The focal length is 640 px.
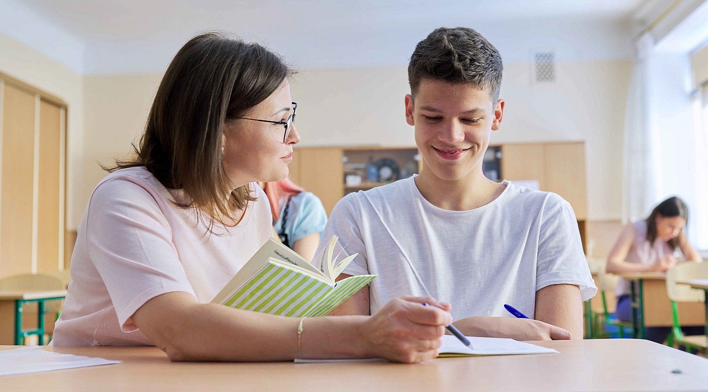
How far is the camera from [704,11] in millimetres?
5926

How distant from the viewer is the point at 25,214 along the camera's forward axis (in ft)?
21.9

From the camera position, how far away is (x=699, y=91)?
6875 mm

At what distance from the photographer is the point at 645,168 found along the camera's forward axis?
274 inches

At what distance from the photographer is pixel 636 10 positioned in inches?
277

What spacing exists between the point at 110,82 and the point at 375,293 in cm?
723

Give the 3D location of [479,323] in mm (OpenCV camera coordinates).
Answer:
(243, 247, 1244)

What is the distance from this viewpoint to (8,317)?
373 cm

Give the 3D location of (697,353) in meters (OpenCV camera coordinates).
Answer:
(2.70, 1.24, 5.04)

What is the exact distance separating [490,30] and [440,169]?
643cm

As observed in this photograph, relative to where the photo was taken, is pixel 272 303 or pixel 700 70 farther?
pixel 700 70

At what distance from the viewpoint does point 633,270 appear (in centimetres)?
502

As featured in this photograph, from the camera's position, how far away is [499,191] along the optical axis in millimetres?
1649

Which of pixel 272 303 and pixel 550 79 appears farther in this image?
pixel 550 79

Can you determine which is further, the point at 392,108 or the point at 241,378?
the point at 392,108

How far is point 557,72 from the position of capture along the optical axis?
7.49 meters

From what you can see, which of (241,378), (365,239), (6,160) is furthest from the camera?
(6,160)

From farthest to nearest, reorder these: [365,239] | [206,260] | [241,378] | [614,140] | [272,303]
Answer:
1. [614,140]
2. [365,239]
3. [206,260]
4. [272,303]
5. [241,378]

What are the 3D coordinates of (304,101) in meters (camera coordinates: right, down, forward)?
(-0.60, -1.13, 7.73)

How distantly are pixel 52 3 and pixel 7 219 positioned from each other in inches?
86.8

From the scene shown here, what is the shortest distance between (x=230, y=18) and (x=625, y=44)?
4550 millimetres

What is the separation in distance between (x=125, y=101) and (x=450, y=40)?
279 inches

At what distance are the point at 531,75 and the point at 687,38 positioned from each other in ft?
5.37
